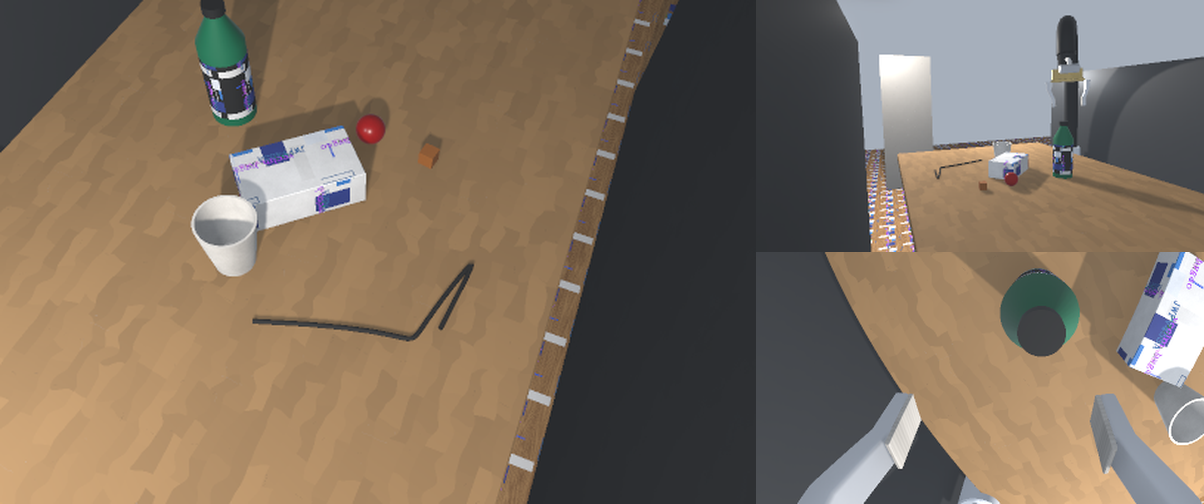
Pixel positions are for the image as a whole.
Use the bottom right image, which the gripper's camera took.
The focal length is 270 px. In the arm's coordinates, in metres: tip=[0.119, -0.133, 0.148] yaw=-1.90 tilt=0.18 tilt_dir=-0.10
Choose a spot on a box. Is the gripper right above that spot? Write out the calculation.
Box: pixel (1174, 316)
Spot straight below the gripper: (1016, 343)
Offset right in the image ≈ 0.183 m
Offset up in the image ≈ 0.011 m
Image right, in the arm's axes = (cos(yaw), sin(yaw)) = (cos(-1.90), sin(-1.90)) = (-0.323, -0.946)
Image up, in the arm's axes = (-sin(yaw), cos(yaw)) = (0.946, -0.323)
Move = offset right × image right + offset up × image up = 0.183 × (-0.323, -0.946) + 0.011 × (0.946, -0.323) = (-0.049, -0.177) m
New position = tip + move = (0.119, -0.133) + (-0.049, -0.177) = (0.070, -0.310) m
Length of the move = √((-0.049)² + (-0.177)²) = 0.184 m
Lined up (within 0.02 m)? 0.184 ≥ 0.02, so no
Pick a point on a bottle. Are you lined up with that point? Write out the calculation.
Bottle: pixel (1039, 322)
Spot straight below the gripper: (1016, 343)
Offset right in the image ≈ 0.018 m
Offset up in the image ≈ 0.030 m
Image right, in the arm's axes = (cos(yaw), sin(yaw)) = (cos(-1.90), sin(-1.90)) = (-0.323, -0.946)
Image up, in the arm's axes = (-sin(yaw), cos(yaw)) = (0.946, -0.323)
Move = offset right × image right + offset up × image up = 0.018 × (-0.323, -0.946) + 0.030 × (0.946, -0.323) = (0.023, -0.027) m
New position = tip + move = (0.119, -0.133) + (0.023, -0.027) = (0.142, -0.160) m
Length of the move = √(0.023² + (-0.027)²) = 0.035 m
Lined up (within 0.02 m)? 0.035 ≥ 0.02, so no
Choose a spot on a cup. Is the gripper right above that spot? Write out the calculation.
Cup: pixel (1189, 418)
Spot straight below the gripper: (1016, 343)
Offset right in the image ≈ 0.256 m
Offset up in the image ≈ -0.145 m
Image right, in the arm's axes = (cos(yaw), sin(yaw)) = (cos(-1.90), sin(-1.90)) = (-0.323, -0.946)
Image up, in the arm's axes = (-sin(yaw), cos(yaw)) = (0.946, -0.323)
Move = offset right × image right + offset up × image up = 0.256 × (-0.323, -0.946) + (-0.145) × (0.946, -0.323) = (-0.220, -0.195) m
New position = tip + move = (0.119, -0.133) + (-0.220, -0.195) = (-0.101, -0.328) m
Length of the move = √((-0.220)² + (-0.195)²) = 0.294 m
Lined up (within 0.02 m)? 0.294 ≥ 0.02, so no
